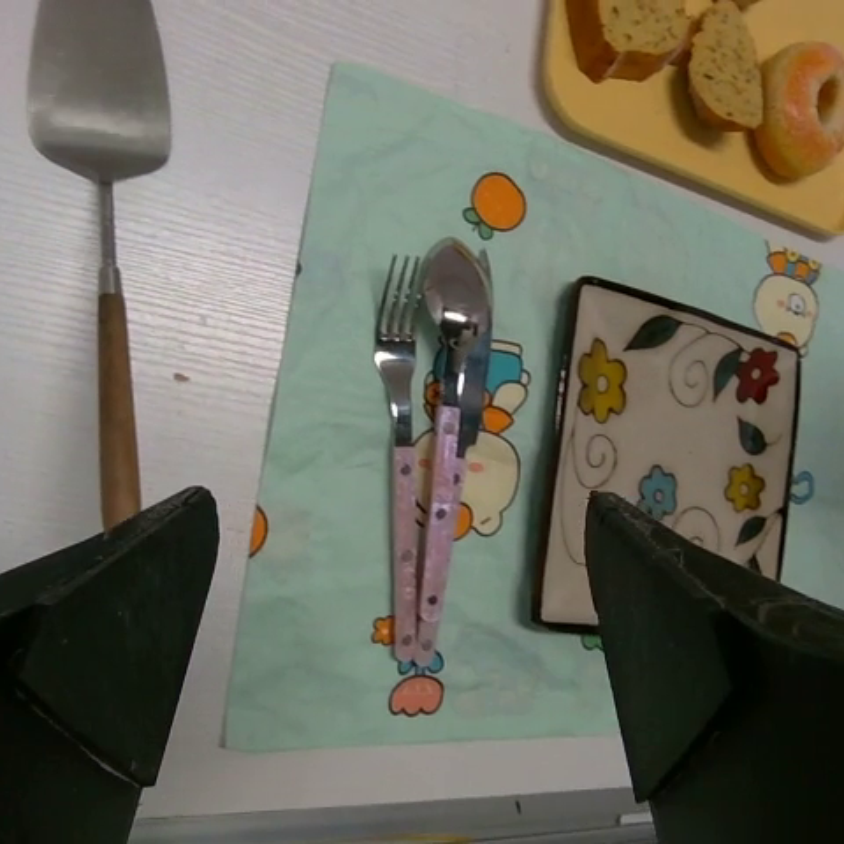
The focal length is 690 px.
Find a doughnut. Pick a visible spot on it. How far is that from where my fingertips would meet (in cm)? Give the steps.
Where the fingertips would meet: at (397, 506), depth: about 14.9 cm
Doughnut: at (800, 106), depth: about 47.1 cm
Ahead = object depth - fingertip depth = 47.1 - 14.9 = 32.2 cm
Right of the fingertips: about 26.6 cm
Down from the fingertips: about -23.9 cm
Total distance = sqrt(ahead^2 + right^2 + down^2) = sqrt(32.2^2 + 26.6^2 + (-23.9)^2) = 48.1 cm
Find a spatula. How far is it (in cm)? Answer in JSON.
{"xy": [99, 106], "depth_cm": 31.1}
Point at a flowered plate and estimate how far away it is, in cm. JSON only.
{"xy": [665, 458], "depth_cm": 45.2}
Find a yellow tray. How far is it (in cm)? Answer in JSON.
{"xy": [665, 148], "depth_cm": 46.0}
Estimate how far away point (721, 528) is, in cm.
47.3
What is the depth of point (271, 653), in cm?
34.7
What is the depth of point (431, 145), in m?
0.385
